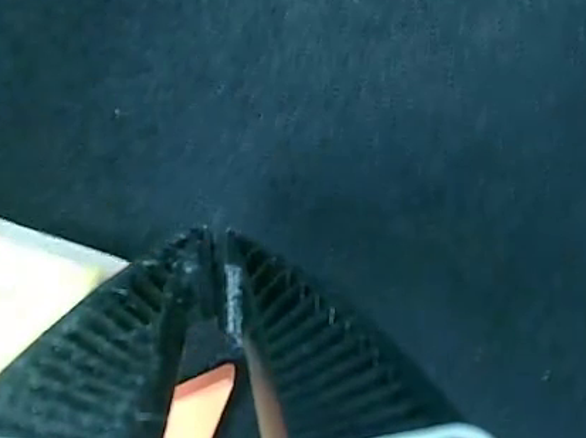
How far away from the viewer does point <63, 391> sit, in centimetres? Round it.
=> Roughly 9 cm.
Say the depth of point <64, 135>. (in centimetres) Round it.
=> 13 cm, roughly.
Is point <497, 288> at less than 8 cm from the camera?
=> no
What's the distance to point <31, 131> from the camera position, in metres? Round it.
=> About 0.13 m from the camera.
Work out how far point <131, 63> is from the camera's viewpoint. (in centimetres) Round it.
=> I'd estimate 13 cm.
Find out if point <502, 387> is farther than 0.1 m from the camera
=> yes
